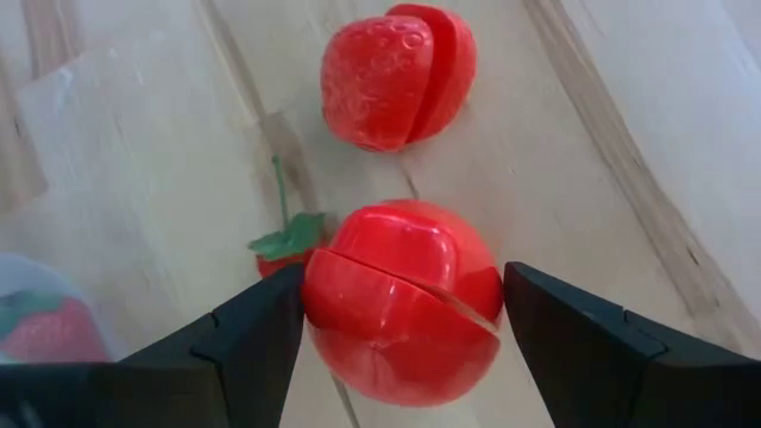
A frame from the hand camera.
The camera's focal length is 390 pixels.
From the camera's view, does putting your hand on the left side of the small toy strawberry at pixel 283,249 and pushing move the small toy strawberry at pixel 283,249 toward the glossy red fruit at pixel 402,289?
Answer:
Yes
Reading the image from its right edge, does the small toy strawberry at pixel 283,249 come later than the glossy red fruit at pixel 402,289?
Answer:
Yes
